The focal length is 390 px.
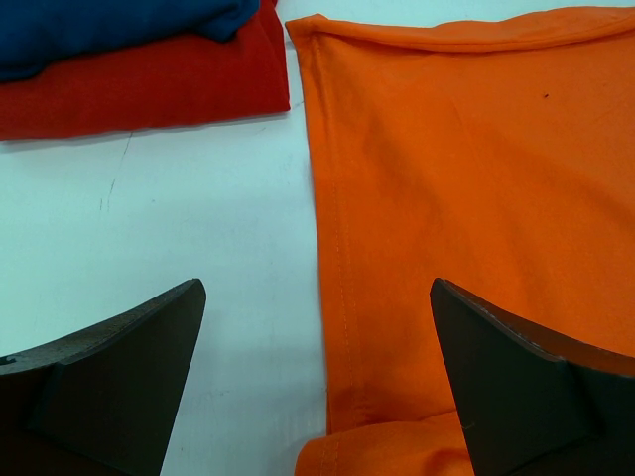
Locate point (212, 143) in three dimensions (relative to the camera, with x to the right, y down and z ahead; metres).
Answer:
(-0.069, -0.065, 0.252)

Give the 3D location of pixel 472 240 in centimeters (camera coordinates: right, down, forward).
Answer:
(8.5, -0.2, 21.5)

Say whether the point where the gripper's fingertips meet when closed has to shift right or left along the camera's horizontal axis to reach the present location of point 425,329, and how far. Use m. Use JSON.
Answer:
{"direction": "right", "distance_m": 0.055}

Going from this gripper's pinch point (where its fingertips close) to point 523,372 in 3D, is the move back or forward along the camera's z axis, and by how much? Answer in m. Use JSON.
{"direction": "back", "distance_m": 0.066}

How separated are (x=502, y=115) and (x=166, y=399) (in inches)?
9.75

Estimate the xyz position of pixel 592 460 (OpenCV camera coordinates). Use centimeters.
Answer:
(4.7, 3.7, 6.6)

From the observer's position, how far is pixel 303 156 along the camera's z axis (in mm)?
245

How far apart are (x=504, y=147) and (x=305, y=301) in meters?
0.15

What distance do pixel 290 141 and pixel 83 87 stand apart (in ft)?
0.41

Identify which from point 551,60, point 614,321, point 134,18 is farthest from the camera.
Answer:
point 551,60

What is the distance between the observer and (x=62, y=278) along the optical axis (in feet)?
0.71

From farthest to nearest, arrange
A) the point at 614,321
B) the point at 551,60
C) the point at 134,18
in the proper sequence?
the point at 551,60
the point at 134,18
the point at 614,321

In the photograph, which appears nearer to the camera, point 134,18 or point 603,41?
point 134,18

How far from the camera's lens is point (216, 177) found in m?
0.24

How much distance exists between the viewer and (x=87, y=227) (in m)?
0.23

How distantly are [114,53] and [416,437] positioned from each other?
265 millimetres

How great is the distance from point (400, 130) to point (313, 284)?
11.2 cm

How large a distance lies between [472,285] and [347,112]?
5.20 inches

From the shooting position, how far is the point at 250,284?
0.696 feet

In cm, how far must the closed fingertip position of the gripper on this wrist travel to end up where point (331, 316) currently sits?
5.7

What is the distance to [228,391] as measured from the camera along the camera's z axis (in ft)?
0.62

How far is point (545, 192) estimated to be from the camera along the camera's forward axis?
22.6 cm

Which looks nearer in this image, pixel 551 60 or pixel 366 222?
pixel 366 222

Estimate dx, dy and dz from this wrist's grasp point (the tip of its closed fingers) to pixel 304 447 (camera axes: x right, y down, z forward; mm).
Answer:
(-5, 70, 17)

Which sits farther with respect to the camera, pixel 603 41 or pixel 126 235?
pixel 603 41

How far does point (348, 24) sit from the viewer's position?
26.5cm

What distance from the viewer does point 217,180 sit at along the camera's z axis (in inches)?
9.44
